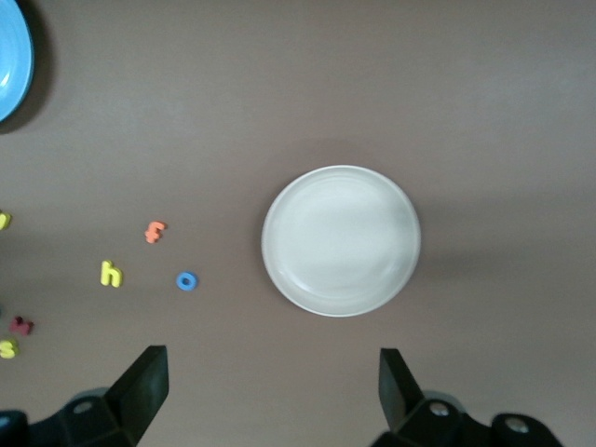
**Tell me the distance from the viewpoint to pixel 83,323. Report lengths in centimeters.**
Roughly 50.6 cm from the viewpoint.

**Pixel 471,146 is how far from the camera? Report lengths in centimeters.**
45.8 cm from the camera.

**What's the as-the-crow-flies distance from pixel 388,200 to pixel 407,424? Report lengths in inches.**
I'd say 14.8 in.

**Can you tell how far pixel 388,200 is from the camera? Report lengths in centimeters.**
Roughly 45.7 cm.

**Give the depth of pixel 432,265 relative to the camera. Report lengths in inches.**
It's roughly 19.2 in from the lens.

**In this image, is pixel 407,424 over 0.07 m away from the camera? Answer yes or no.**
yes

